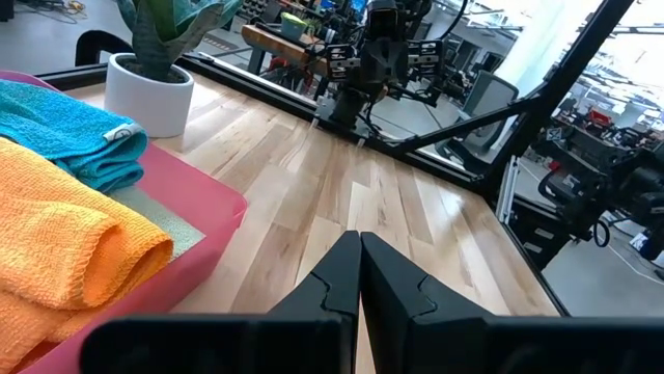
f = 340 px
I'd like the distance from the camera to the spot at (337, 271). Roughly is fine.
Maybe 8 cm.
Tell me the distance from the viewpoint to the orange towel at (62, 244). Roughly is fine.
Looks like 17 cm.
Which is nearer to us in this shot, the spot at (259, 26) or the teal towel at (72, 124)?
That's the teal towel at (72, 124).
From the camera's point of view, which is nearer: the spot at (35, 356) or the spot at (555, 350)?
The spot at (555, 350) is closer.
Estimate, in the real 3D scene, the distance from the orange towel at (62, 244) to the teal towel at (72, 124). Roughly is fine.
Just about 14 cm.
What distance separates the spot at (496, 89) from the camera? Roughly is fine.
318 cm.
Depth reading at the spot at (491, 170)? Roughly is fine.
The depth is 77 cm.
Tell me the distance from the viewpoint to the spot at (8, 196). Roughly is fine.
Around 18 cm.
